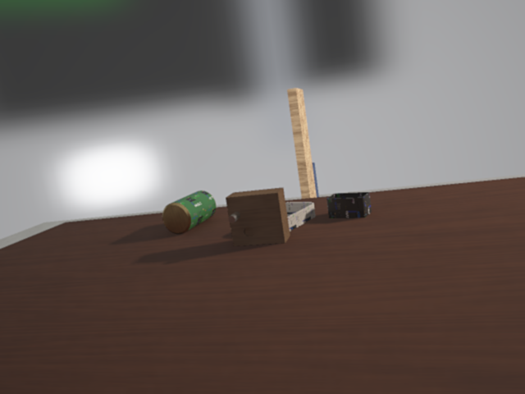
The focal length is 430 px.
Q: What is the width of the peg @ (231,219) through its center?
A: 1.2 centimeters.
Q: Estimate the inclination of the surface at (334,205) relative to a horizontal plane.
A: 90°.
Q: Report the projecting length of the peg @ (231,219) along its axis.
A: 2.7 centimeters.
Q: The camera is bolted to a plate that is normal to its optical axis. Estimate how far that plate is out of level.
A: 79°.
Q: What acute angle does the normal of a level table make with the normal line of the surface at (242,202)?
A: 90°.
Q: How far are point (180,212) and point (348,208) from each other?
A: 32.4 centimeters.
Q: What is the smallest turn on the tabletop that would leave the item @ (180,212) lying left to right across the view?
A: 70°.
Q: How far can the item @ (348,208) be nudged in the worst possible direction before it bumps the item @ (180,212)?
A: 26.0 centimeters.
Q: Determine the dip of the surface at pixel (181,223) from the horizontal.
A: 90°.
